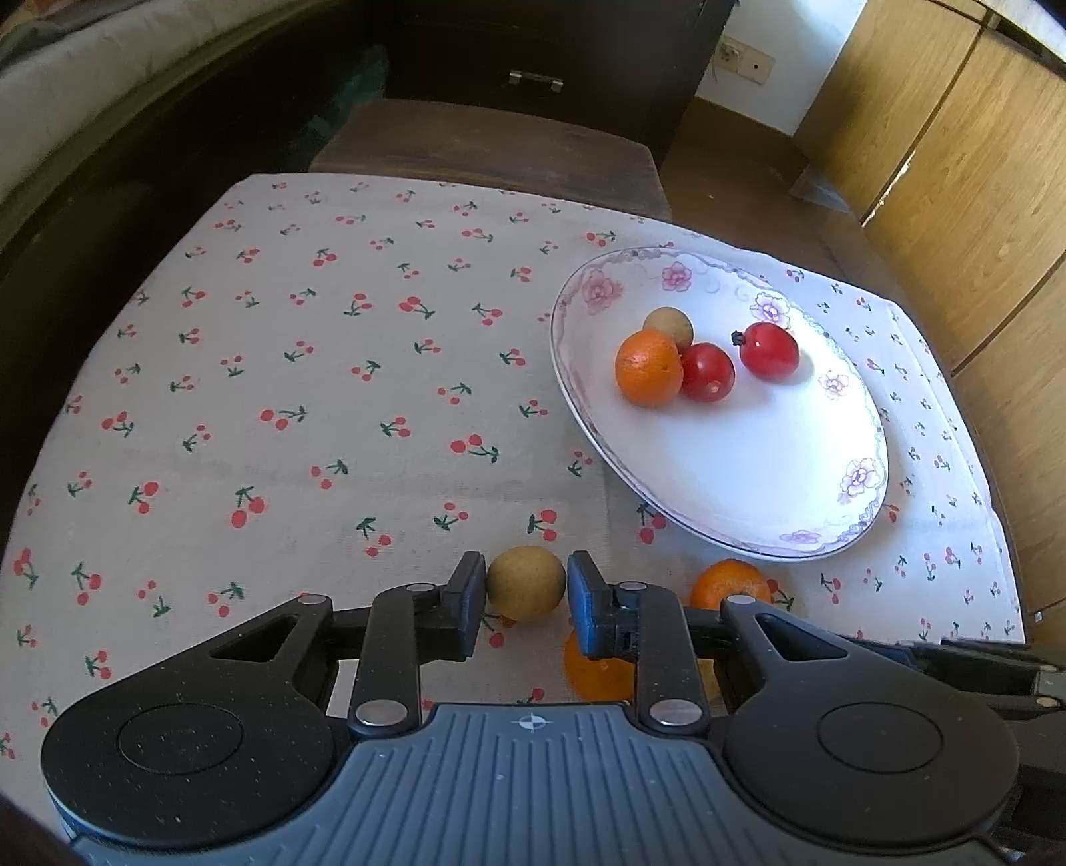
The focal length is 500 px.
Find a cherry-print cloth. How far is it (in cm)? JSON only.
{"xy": [324, 398], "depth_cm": 20.0}
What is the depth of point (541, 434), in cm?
21.7
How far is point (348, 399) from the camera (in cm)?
20.3
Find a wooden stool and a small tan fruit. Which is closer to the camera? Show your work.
Wooden stool: pixel (386, 136), depth ~ 33.6 cm
Small tan fruit: pixel (527, 578), depth ~ 14.4 cm
Depths: 14.4 < 33.6
Closer: small tan fruit
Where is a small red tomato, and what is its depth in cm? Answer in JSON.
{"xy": [708, 371], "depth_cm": 22.4}
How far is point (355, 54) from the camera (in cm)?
52.6
